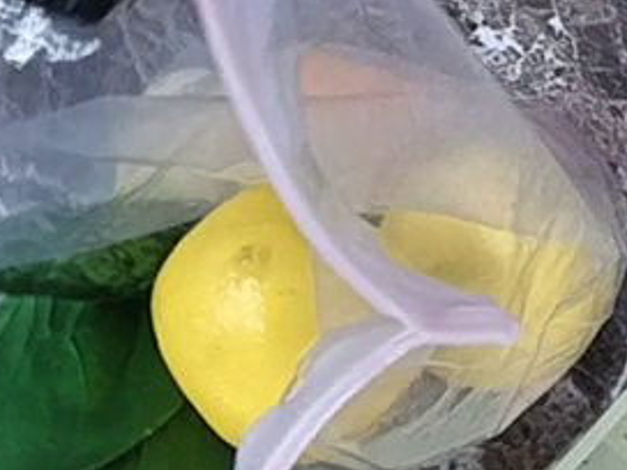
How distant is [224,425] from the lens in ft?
0.561

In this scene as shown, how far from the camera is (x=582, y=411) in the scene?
1.067 feet

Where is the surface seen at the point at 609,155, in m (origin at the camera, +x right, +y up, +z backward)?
(0.141, 0.035, -0.356)

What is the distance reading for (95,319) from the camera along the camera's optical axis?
7.60 inches

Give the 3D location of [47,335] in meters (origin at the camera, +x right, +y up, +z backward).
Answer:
(-0.066, -0.026, -0.190)

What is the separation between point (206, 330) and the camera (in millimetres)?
162

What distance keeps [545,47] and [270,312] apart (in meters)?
0.273

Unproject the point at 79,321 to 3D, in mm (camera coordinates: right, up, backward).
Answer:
(-58, -22, -192)

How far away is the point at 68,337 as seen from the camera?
189mm

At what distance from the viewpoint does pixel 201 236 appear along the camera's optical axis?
166mm

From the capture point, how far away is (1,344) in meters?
0.191

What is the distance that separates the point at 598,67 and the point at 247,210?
10.54 inches

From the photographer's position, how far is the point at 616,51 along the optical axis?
371 millimetres

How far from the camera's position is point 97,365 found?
0.610ft
